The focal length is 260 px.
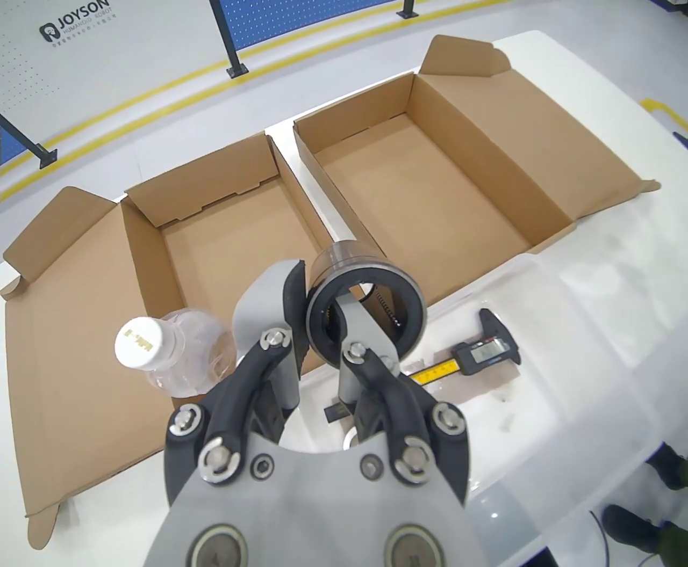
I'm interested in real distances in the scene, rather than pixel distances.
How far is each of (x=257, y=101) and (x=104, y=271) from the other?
6.202 ft

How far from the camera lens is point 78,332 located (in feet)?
0.99

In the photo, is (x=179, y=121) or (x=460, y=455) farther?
(x=179, y=121)

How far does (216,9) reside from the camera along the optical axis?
1451mm

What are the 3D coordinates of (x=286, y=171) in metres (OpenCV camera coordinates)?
(-0.054, -0.159, 0.351)

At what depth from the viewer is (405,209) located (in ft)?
1.24

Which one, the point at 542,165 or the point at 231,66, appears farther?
the point at 231,66

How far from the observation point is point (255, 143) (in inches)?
13.87

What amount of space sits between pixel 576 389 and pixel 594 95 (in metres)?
0.57

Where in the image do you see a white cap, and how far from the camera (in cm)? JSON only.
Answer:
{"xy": [162, 349], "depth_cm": 14.5}

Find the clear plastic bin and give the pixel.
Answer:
(564, 377)

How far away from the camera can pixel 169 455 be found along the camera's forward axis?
2.58 inches

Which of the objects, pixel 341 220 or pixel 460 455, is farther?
pixel 341 220

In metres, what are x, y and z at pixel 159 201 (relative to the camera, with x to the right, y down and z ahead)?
(-0.232, -0.120, 0.353)

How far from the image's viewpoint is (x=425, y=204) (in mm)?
377

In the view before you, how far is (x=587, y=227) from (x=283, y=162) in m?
0.45

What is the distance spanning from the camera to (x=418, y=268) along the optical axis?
0.34m

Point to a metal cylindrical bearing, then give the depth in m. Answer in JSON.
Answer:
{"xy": [356, 256], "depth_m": 0.125}

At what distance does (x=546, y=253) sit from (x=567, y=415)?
0.678 ft

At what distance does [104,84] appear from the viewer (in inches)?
60.17

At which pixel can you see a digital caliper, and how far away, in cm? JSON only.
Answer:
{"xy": [474, 357], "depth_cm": 28.6}
